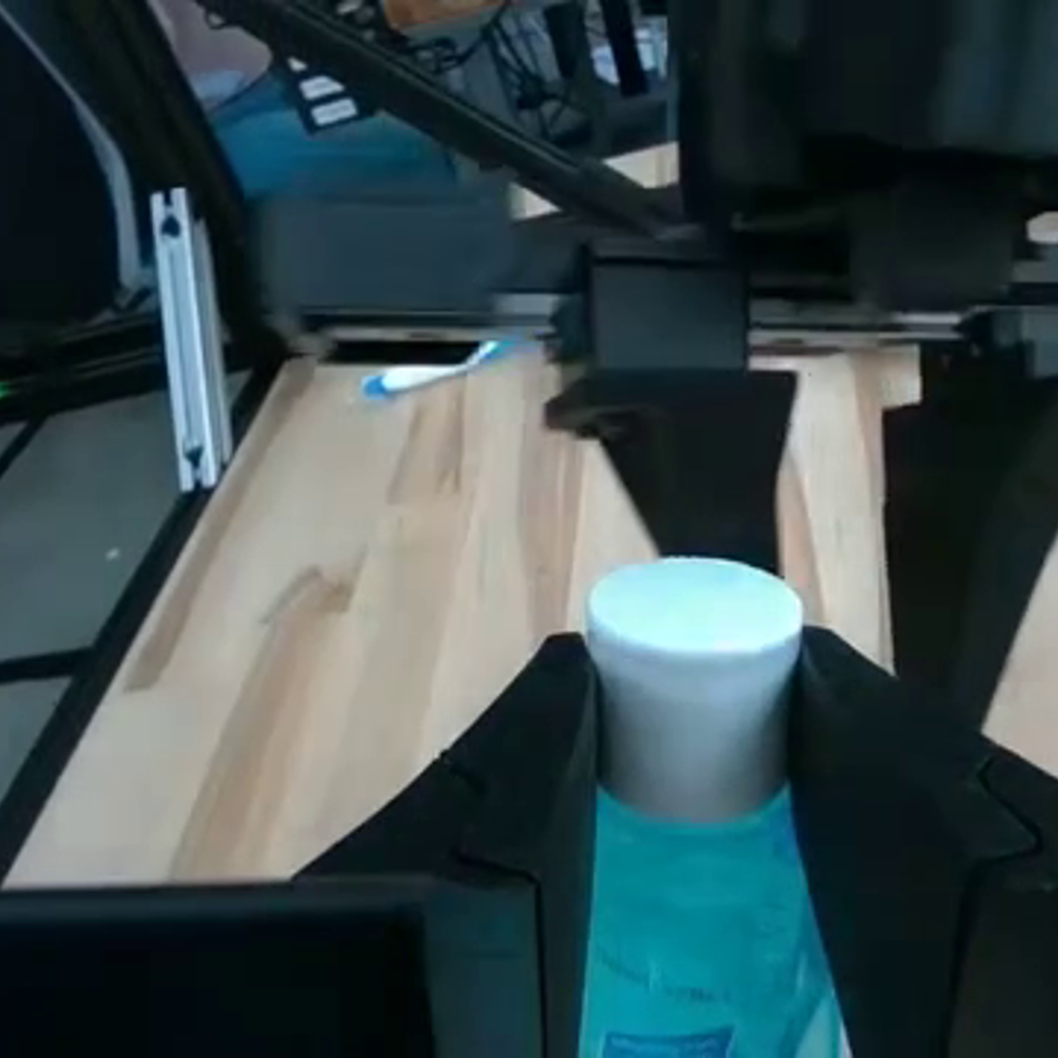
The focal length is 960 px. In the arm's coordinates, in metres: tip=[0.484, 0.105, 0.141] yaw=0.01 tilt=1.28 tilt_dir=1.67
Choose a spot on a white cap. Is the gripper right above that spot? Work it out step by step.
White cap: pixel (695, 618)
Where the gripper would land: (708, 686)
Offset right in the picture ≈ 0.002 m
Offset up in the picture ≈ -0.004 m
Picture right, in the arm's axes = (cos(yaw), sin(yaw)) = (cos(0.01), sin(0.01)) = (1.000, 0.010)
Picture up, in the arm's axes = (-sin(yaw), cos(yaw)) = (-0.010, 1.000)
Move = offset right × picture right + offset up × picture up = 0.002 × (1.000, 0.010) + (-0.004) × (-0.010, 1.000) = (0.002, -0.004) m
New position = tip + move = (0.484, 0.105) + (0.002, -0.004) = (0.486, 0.101) m
Length of the move = √(0.002² + (-0.004)²) = 0.004 m
Lined up (within 0.02 m)? 0.004 < 0.02, so yes
